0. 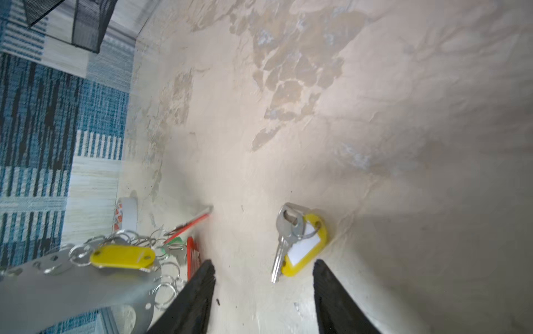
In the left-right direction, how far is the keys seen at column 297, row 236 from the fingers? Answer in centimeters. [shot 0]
2.4 right
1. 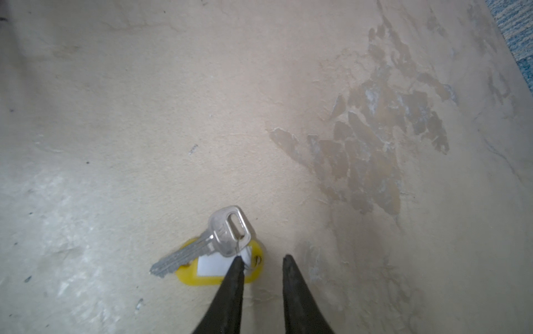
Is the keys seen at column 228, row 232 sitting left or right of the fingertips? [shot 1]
left
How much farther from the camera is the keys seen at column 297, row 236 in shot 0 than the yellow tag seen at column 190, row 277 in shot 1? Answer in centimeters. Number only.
2.4
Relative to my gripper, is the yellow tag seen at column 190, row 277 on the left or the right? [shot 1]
left
